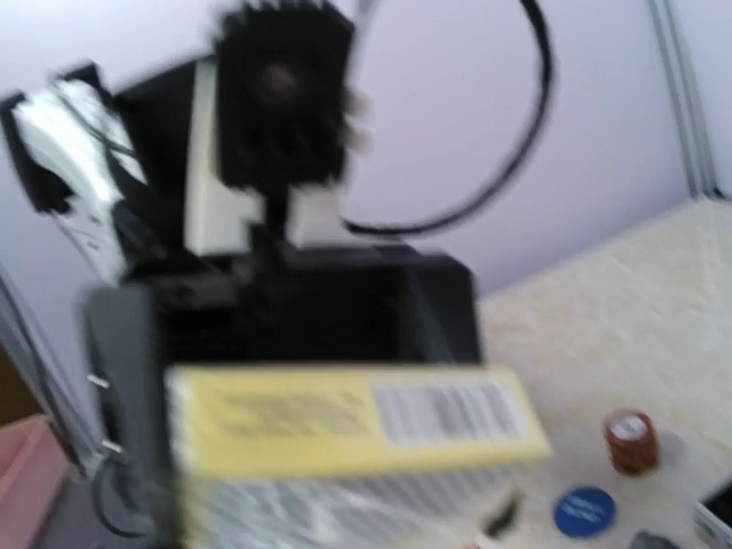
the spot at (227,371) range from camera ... 3.8 inches.
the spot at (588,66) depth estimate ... 30.3 inches.
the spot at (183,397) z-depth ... 3.6 inches.
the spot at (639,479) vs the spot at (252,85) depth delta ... 11.2 inches.
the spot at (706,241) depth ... 27.5 inches.
